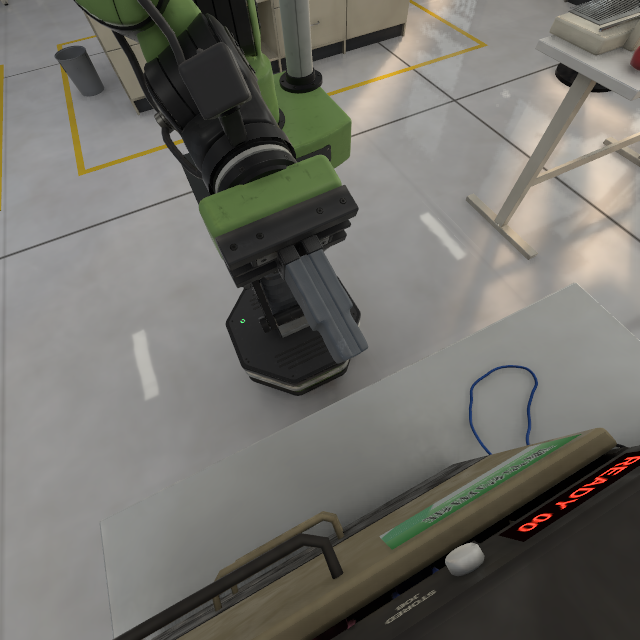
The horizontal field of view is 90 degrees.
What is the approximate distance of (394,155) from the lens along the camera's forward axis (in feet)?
7.063

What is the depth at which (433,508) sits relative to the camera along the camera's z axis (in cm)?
28.3

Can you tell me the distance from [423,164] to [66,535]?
8.541 feet

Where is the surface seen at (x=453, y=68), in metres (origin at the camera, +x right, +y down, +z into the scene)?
(1.106, -2.083, 2.649)

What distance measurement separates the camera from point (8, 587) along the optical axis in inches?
44.42

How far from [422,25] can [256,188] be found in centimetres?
406.6

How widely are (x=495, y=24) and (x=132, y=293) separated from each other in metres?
3.931

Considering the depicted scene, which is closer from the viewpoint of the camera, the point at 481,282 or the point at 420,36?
the point at 481,282

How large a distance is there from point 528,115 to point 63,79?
12.855 ft

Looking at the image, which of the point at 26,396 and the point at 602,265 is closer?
the point at 26,396

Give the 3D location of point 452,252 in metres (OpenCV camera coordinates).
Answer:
(0.720, -0.367, 1.739)

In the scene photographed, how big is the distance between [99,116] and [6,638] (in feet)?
10.379

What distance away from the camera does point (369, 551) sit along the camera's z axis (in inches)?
10.18

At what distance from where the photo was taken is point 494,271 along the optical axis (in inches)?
65.60

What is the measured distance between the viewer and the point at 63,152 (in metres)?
2.353

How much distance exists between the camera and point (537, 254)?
1705 mm

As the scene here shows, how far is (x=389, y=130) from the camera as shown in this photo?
228.8 cm

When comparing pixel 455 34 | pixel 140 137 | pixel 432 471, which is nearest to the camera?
pixel 432 471

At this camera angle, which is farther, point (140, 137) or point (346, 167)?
point (140, 137)

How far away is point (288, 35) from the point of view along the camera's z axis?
22.87 inches

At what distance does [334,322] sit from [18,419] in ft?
6.100

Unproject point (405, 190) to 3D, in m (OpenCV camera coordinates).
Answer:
(0.531, -0.804, 1.987)

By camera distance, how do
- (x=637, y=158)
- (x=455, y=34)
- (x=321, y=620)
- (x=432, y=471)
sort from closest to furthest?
(x=321, y=620) → (x=432, y=471) → (x=637, y=158) → (x=455, y=34)
